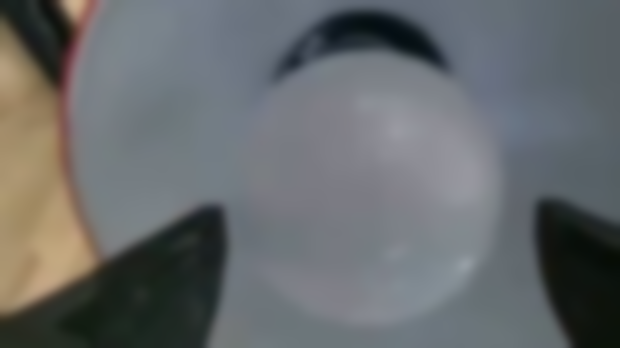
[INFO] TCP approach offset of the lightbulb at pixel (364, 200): 2.9 centimeters
